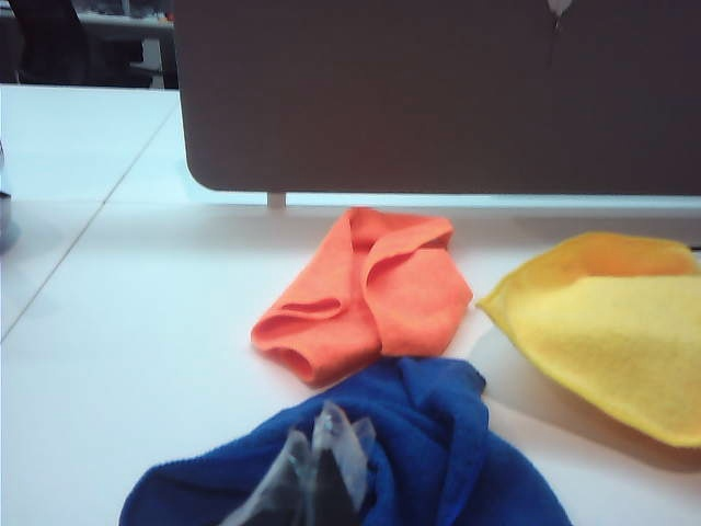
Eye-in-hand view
[request] Lateral offset, tool tip to the yellow rag?
[reply] 174 mm to the right
[request] Does the orange cloth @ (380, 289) lie closer than 200 mm to the tips of the claw? True or false?
[reply] false
[request] How far to go forward till I'm level with the yellow rag?
[reply] 221 mm
